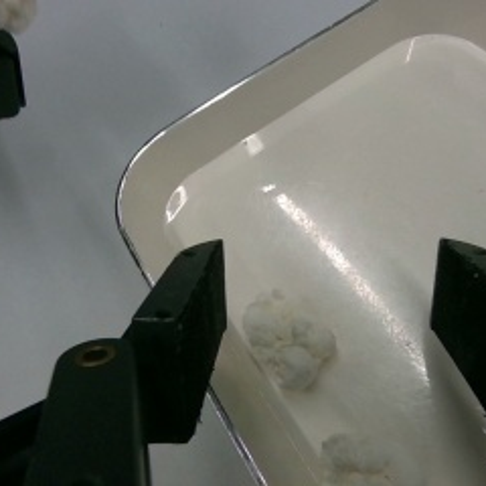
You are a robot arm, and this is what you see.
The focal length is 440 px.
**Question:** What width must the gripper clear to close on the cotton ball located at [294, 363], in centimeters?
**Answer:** 1.1 centimeters.

